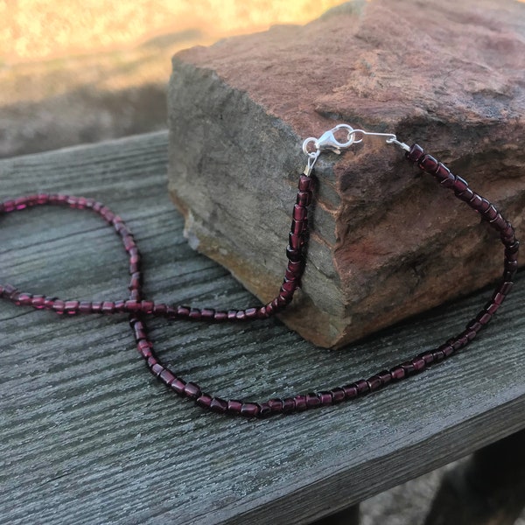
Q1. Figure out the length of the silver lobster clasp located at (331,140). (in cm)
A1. 1.4

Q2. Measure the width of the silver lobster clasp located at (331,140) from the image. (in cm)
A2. 0.6

